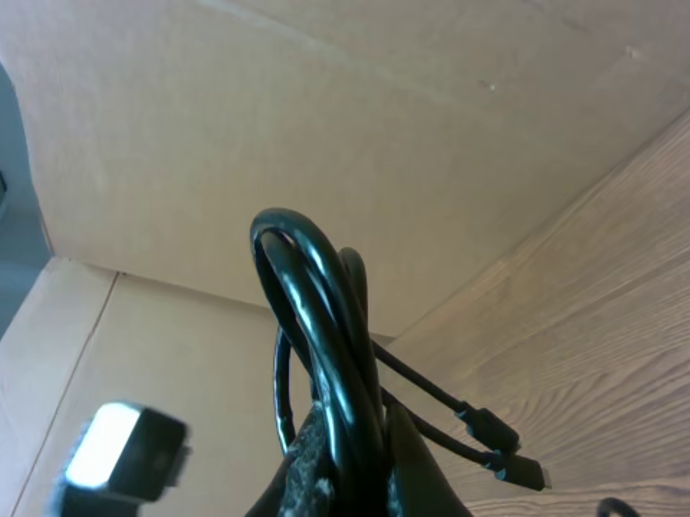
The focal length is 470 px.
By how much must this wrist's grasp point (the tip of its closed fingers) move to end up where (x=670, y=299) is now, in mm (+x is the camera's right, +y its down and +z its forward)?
(345, 10, 383)

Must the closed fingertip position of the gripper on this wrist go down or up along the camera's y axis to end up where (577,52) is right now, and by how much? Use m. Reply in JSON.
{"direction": "up", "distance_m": 0.252}

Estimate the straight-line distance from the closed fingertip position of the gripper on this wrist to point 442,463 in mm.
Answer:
815

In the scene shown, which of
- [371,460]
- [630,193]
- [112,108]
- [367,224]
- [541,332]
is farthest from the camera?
[367,224]

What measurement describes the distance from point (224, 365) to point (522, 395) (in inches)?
25.60

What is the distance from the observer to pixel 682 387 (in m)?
0.44

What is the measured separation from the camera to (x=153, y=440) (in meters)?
0.25

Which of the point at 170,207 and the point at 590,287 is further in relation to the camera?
the point at 170,207

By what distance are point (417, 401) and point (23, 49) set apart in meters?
0.85

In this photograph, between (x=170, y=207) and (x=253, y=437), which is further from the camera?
(x=253, y=437)

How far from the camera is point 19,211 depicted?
3.40 m

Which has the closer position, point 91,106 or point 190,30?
point 190,30

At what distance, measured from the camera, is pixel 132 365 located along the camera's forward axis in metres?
0.98

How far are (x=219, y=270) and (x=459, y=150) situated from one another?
55.9 centimetres

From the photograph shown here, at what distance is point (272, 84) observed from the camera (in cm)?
55.7

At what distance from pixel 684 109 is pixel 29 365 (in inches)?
44.59

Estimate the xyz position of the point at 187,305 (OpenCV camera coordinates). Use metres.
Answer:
(-0.351, 0.105, 1.074)

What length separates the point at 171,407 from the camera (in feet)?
3.20

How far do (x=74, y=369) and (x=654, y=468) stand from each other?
3.189ft

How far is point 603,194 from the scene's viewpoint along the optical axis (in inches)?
23.97

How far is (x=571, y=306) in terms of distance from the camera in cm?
61.5

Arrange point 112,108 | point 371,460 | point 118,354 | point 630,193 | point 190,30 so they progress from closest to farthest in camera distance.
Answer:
point 371,460 < point 190,30 < point 630,193 < point 112,108 < point 118,354

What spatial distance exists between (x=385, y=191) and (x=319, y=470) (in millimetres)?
648

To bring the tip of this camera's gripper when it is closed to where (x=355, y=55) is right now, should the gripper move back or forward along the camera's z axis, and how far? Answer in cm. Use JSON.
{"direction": "forward", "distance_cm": 41.7}

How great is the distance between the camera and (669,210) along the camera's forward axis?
50.4 centimetres

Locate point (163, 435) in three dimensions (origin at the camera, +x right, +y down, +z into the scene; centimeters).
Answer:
(-9.7, 9.5, 25.6)

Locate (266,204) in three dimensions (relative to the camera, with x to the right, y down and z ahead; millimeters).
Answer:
(-124, -87, 758)
